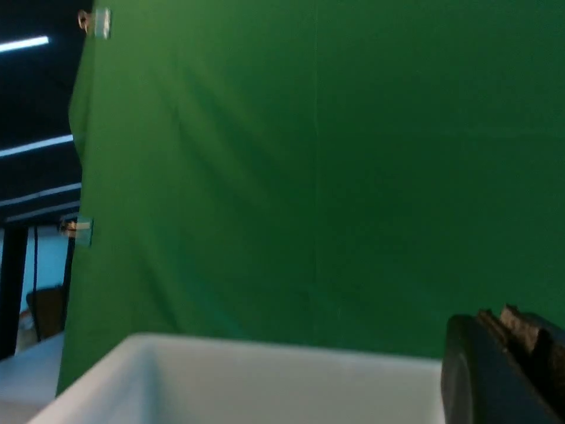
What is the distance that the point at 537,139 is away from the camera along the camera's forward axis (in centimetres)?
68.5

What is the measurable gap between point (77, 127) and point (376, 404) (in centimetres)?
53.7

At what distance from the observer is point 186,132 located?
721 mm

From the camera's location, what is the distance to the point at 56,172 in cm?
94.5

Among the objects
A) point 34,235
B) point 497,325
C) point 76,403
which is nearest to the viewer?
point 497,325

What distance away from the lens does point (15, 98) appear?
909 mm

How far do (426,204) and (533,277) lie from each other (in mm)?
166

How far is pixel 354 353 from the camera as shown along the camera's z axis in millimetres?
670

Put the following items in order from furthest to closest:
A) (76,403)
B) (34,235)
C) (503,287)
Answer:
(34,235), (503,287), (76,403)

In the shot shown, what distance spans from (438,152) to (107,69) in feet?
1.497

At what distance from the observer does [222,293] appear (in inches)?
28.19

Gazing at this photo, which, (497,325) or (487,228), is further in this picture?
(487,228)

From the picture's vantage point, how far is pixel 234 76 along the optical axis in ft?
2.350

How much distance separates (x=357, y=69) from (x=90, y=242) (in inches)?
16.85

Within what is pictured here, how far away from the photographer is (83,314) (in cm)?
72.8

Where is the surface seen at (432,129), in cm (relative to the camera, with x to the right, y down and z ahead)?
(19.6, -10.8, 69.6)

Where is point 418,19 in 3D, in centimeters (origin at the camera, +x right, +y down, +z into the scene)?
(17.8, -25.1, 69.8)

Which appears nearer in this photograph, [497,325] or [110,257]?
[497,325]

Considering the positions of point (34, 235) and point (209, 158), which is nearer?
point (209, 158)

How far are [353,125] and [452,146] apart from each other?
132 millimetres

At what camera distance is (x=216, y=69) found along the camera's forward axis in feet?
2.355

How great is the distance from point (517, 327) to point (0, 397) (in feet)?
3.071

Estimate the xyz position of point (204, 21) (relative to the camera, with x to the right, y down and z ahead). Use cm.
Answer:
(-10.4, -25.5, 71.9)
